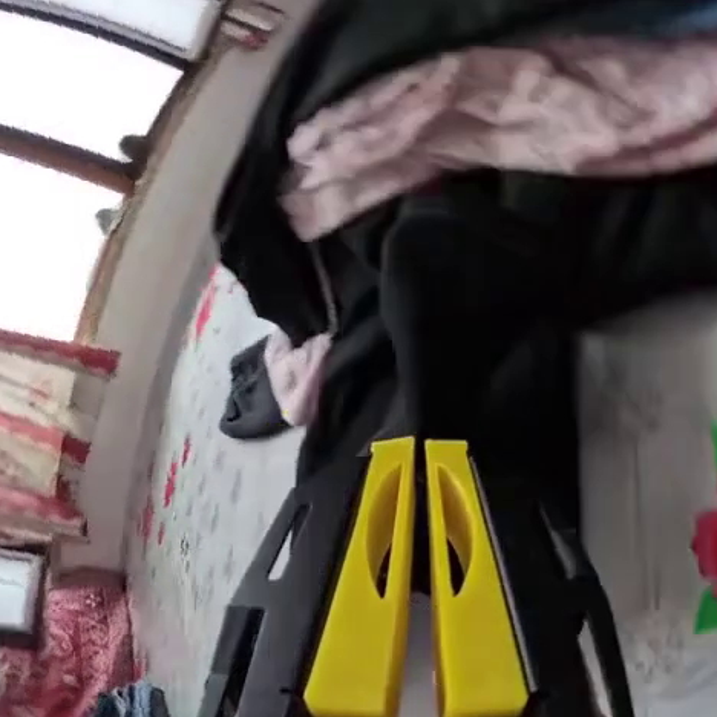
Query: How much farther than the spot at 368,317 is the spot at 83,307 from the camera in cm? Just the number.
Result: 129.3
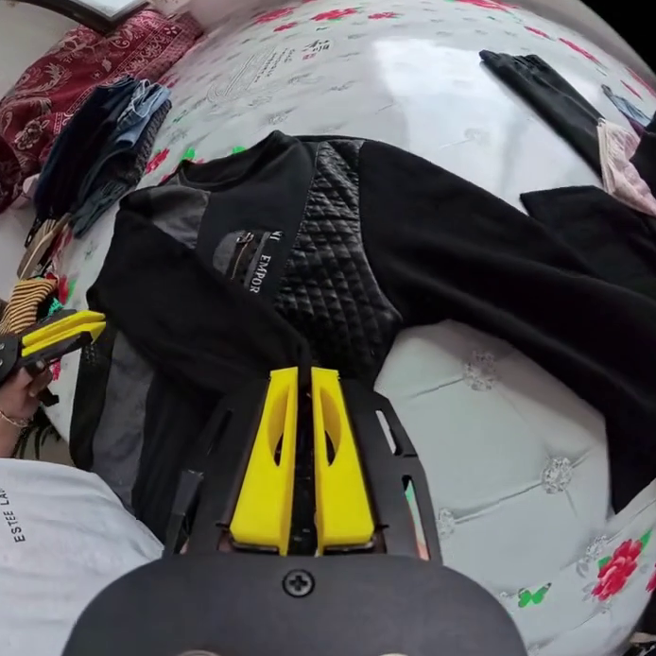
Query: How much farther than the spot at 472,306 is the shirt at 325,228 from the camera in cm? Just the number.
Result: 5.9
